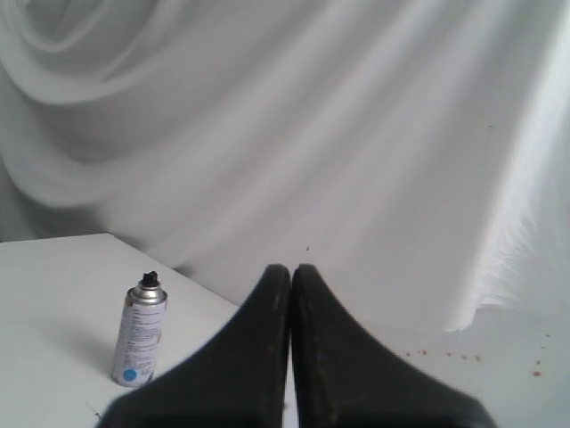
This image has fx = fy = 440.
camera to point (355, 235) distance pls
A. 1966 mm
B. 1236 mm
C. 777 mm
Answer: C. 777 mm
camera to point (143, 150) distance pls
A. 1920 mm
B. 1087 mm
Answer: B. 1087 mm
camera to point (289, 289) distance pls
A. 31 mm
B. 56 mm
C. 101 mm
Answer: C. 101 mm
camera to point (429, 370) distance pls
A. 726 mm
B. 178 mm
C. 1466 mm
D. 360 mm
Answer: A. 726 mm
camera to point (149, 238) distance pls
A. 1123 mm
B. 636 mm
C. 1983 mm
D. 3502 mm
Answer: A. 1123 mm
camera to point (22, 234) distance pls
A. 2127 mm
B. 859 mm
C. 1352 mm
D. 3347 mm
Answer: C. 1352 mm
